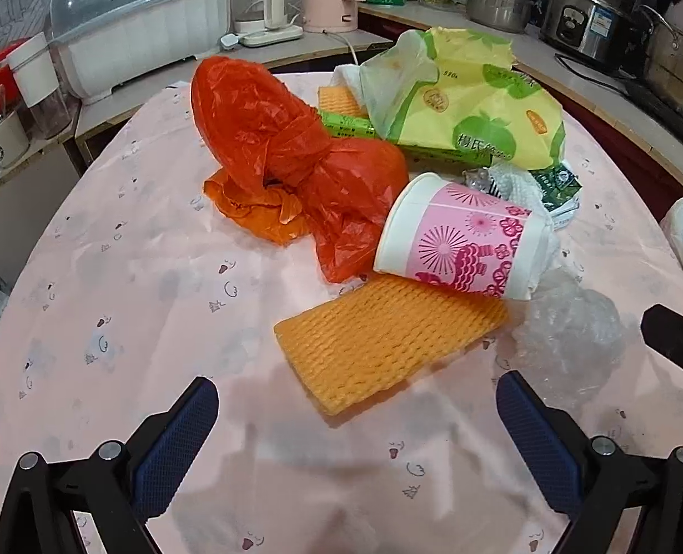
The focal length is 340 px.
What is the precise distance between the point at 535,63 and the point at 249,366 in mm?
679

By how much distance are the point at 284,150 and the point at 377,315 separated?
4.09 inches

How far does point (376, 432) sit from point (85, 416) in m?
0.186

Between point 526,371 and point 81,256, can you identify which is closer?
point 526,371

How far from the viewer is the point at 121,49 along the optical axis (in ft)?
1.471

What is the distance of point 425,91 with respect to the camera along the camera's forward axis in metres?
0.224

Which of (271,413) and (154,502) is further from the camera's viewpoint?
(271,413)

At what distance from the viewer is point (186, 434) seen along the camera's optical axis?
0.085 meters

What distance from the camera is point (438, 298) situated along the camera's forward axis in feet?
0.606

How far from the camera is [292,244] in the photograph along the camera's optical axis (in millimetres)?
239

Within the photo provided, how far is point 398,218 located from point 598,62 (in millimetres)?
866

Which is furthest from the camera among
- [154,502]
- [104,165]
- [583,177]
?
[104,165]

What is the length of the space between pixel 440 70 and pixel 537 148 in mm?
100

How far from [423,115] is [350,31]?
67.4 centimetres

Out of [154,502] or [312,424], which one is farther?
[312,424]

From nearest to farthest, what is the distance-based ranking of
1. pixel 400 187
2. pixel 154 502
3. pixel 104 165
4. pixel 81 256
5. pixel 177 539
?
pixel 154 502, pixel 177 539, pixel 400 187, pixel 81 256, pixel 104 165

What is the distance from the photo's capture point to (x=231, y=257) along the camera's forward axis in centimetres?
23.5

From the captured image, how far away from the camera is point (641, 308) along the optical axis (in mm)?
202

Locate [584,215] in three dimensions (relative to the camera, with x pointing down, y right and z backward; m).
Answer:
(-0.059, 0.234, -0.266)

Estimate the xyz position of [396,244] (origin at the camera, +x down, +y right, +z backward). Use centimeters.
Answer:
(-1.8, 3.1, -18.8)

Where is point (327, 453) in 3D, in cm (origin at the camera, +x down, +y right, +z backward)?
(9.1, -0.8, -15.9)

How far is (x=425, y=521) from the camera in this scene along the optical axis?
0.135m

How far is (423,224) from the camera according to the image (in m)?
0.185
